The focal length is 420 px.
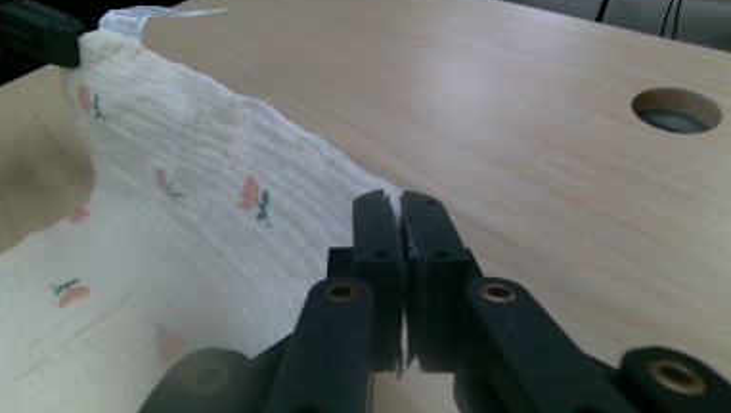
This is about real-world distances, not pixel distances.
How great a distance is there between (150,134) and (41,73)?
1.174 feet

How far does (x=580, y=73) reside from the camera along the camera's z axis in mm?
312

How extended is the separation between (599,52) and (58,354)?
416mm

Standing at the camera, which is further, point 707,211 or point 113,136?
point 113,136

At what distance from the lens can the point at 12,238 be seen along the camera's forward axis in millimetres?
284

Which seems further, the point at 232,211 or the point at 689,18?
the point at 689,18

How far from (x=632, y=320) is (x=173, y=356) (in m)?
0.218

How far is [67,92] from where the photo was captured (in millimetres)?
251

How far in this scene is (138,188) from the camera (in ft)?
0.869

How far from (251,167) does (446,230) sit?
11.7 centimetres

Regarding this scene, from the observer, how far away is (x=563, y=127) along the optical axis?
27.6cm

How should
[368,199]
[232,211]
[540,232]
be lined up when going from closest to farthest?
1. [368,199]
2. [232,211]
3. [540,232]

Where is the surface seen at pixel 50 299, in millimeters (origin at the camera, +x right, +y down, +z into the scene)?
(-189, 56, 243)

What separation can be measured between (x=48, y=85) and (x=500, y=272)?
0.500m

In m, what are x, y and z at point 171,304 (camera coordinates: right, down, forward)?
(-0.107, 0.054, 0.225)

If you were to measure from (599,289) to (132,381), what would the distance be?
23.1 cm

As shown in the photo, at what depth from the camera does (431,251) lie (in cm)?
7.8

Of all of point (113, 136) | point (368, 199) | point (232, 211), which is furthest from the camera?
point (113, 136)

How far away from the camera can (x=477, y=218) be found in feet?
0.779

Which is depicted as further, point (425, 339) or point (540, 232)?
point (540, 232)

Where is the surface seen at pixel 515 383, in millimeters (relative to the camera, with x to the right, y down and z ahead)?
(18, 22, 52)

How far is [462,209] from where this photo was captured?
243 mm

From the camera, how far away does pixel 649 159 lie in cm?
24.8
